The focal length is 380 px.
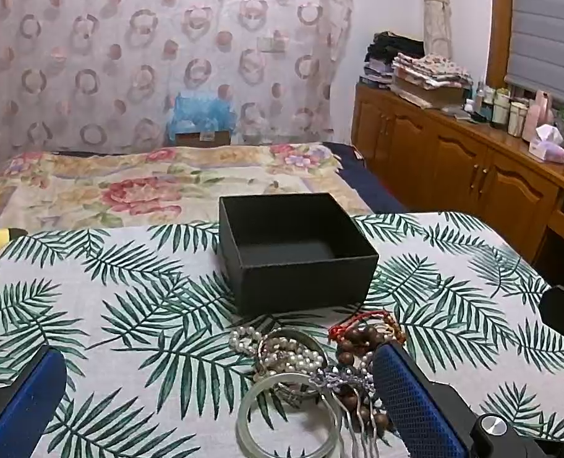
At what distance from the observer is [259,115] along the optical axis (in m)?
2.19

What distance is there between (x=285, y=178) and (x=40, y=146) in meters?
1.50

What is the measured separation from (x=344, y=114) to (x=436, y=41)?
781mm

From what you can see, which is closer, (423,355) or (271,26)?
(423,355)

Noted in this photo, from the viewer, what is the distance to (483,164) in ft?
4.65

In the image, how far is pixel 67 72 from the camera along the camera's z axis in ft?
5.62

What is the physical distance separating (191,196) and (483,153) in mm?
1177

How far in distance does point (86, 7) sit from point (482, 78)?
7.094 feet

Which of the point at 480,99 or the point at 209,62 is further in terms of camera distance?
the point at 209,62

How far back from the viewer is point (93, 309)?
0.31 meters

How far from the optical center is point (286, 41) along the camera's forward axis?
2016 mm

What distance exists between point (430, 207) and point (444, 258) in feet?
4.68

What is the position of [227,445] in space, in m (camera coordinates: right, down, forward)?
(-0.032, 0.144, 0.222)

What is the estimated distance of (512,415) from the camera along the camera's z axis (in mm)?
254

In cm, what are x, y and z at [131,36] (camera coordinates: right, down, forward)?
(-77.4, -105.6, 175.7)

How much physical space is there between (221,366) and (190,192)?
97.5 cm

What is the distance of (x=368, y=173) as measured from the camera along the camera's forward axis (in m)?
1.48

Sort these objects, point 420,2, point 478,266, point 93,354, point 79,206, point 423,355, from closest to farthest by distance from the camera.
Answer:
point 93,354
point 423,355
point 478,266
point 79,206
point 420,2

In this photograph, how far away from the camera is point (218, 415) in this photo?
242mm

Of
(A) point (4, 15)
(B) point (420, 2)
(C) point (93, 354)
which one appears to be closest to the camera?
(C) point (93, 354)

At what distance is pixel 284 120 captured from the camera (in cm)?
222.9

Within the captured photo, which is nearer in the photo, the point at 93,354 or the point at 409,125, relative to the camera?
the point at 93,354

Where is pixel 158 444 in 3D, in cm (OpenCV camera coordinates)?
(-7.7, 14.3, 21.3)
